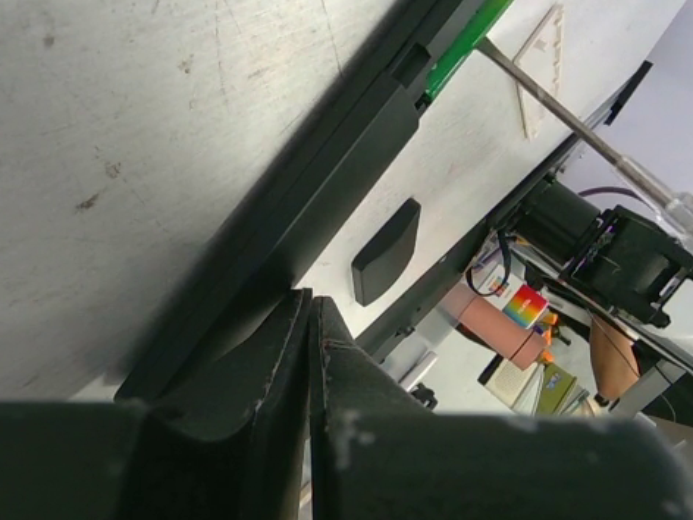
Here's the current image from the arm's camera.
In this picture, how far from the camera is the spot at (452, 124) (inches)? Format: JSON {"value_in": 8.4}
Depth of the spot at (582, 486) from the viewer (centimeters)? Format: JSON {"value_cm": 3.2}
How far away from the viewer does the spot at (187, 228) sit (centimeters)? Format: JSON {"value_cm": 11.4}
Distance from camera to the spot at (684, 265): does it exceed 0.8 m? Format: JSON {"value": false}
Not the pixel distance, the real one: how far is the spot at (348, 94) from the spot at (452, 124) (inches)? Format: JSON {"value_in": 3.9}
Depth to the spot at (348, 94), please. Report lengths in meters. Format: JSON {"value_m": 0.125}
